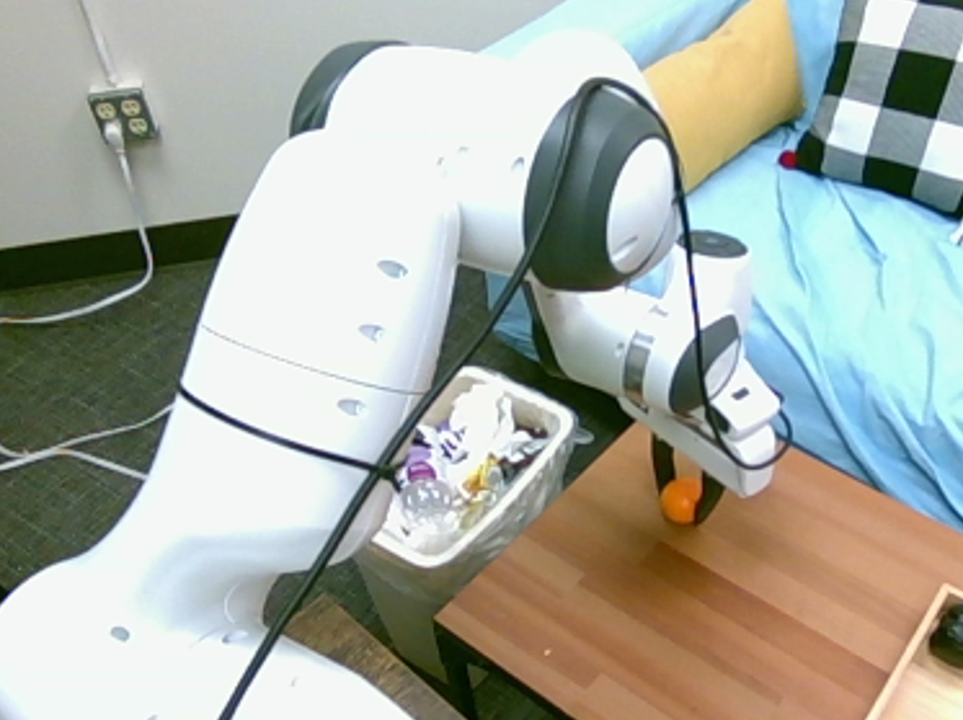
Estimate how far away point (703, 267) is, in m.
0.916
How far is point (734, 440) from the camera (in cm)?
100.3
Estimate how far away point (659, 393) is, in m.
0.903
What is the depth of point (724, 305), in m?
0.924
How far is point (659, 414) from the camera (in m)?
1.102
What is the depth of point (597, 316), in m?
0.914
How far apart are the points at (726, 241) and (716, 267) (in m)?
0.039
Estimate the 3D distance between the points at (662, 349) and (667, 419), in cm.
21.4
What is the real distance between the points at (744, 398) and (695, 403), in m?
0.111
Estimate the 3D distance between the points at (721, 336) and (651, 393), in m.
0.079
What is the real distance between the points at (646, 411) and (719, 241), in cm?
24.1
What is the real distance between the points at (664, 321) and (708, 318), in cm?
4.0
